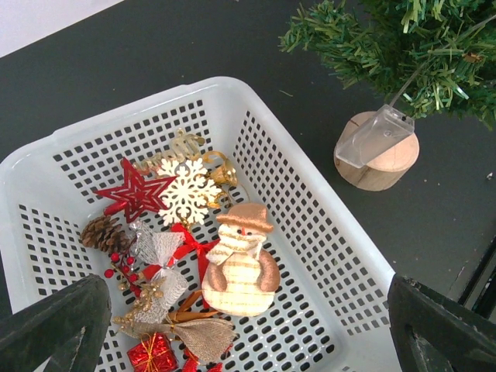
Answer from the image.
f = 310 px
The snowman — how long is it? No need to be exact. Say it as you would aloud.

One hundred twenty-four millimetres.

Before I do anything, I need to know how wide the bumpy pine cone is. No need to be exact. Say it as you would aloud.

Forty-six millimetres.

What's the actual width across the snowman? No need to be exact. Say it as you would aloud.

Seventy-three millimetres.

